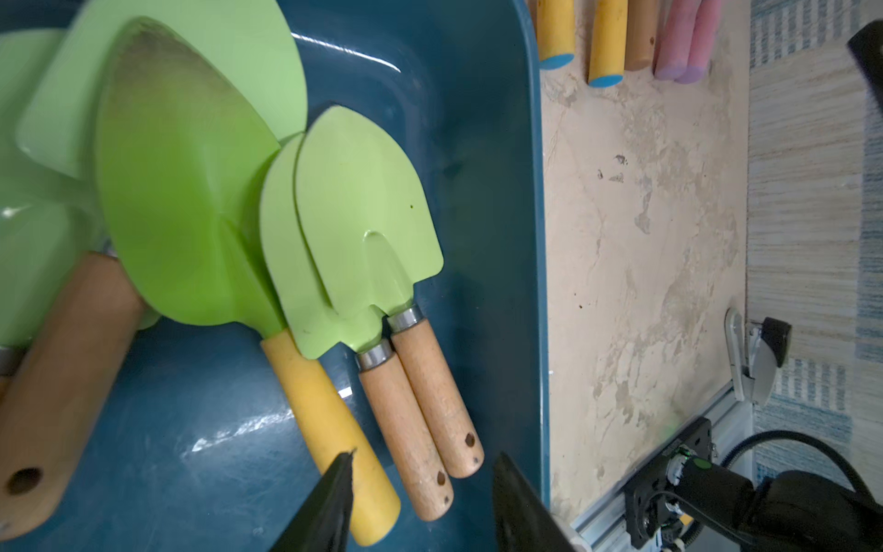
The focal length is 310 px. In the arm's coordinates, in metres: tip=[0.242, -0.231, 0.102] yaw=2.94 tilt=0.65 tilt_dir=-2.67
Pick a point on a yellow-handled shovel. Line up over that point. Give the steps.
Yellow-handled shovel: at (330, 420)
Where the gripper would land: (355, 361)
Error right in the picture ~ -0.017 m
Error up in the picture ~ -0.017 m
Picture right, in the arm's axes = (cos(yaw), sin(yaw)) = (cos(2.94), sin(2.94)) = (-0.980, 0.200)
Picture up, in the arm's axes = (-sin(yaw), cos(yaw)) = (-0.200, -0.980)
Move = error right * picture right + error up * picture up = -0.017 * (-0.980, 0.200) + (-0.017) * (-0.200, -0.980) = (0.020, 0.013) m
Goal = tip + move = (0.242, -0.231) + (0.020, 0.013) = (0.262, -0.218) m
Length of the move = sqrt(0.020**2 + 0.013**2) = 0.024 m
Already lined up (within 0.02 m)? 0.024 >= 0.02, so no
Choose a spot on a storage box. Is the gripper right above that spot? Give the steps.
Storage box: at (536, 229)
Where the gripper would land: (355, 361)
Error right in the picture ~ 0.070 m
Error up in the picture ~ 0.062 m
Picture right, in the arm's axes = (cos(yaw), sin(yaw)) = (cos(2.94), sin(2.94)) = (-0.980, 0.200)
Picture up, in the arm's axes = (-sin(yaw), cos(yaw)) = (-0.200, -0.980)
Move = error right * picture right + error up * picture up = 0.070 * (-0.980, 0.200) + 0.062 * (-0.200, -0.980) = (-0.081, -0.047) m
Goal = tip + move = (0.242, -0.231) + (-0.081, -0.047) = (0.161, -0.278) m
Length of the move = sqrt((-0.081)**2 + (-0.047)**2) = 0.094 m
Lined up (within 0.02 m)? 0.094 >= 0.02, so no
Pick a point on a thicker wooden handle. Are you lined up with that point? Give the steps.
Thicker wooden handle: at (62, 383)
Where the gripper would land: (355, 361)
Error right in the picture ~ -0.097 m
Error up in the picture ~ 0.017 m (measured parallel to the ground, though from here the point appears below the landing spot)
Picture right, in the arm's axes = (cos(yaw), sin(yaw)) = (cos(2.94), sin(2.94)) = (-0.980, 0.200)
Picture up, in the arm's axes = (-sin(yaw), cos(yaw)) = (-0.200, -0.980)
Move = error right * picture right + error up * picture up = -0.097 * (-0.980, 0.200) + 0.017 * (-0.200, -0.980) = (0.092, -0.036) m
Goal = tip + move = (0.242, -0.231) + (0.092, -0.036) = (0.334, -0.267) m
Length of the move = sqrt(0.092**2 + (-0.036)**2) = 0.099 m
Lined up (within 0.02 m)? 0.099 >= 0.02, so no
